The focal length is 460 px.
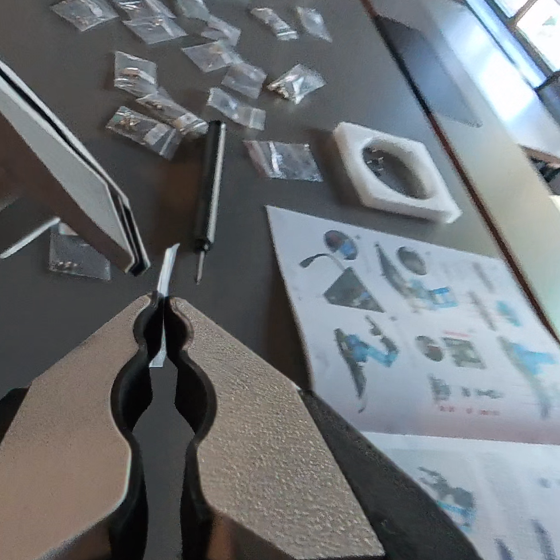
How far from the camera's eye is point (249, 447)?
0.08 metres

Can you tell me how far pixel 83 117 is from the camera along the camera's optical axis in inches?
15.11

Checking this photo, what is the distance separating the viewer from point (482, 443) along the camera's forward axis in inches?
15.02

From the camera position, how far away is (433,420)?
0.36 meters

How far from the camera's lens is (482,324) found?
46.8cm

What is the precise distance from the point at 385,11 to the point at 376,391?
77.4cm

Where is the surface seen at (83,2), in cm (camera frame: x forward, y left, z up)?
(48.1, 20.5, 27.8)

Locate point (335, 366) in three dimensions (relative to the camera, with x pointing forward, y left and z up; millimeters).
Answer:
(339, -35, -65)

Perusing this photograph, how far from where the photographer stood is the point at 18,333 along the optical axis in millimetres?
242

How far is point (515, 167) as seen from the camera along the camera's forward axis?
0.75m

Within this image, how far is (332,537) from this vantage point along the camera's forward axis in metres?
0.07

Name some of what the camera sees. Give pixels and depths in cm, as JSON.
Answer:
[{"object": "white foam block", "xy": [364, 179], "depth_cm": 51.4}, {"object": "open instruction booklet", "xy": [419, 329], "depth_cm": 41.7}, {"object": "black screwdriver", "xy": [208, 187], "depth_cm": 38.7}]
